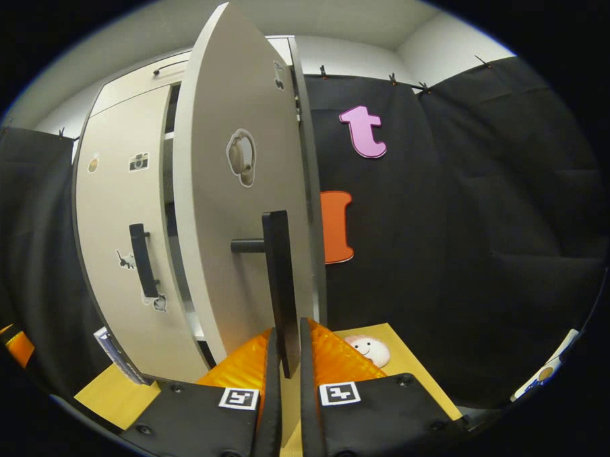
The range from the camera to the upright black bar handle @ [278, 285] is 4.5 inches.
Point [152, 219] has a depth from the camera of 9.0 inches.
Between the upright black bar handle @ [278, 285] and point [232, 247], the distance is 1.6 inches.
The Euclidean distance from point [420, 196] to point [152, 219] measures 30.2 inches.
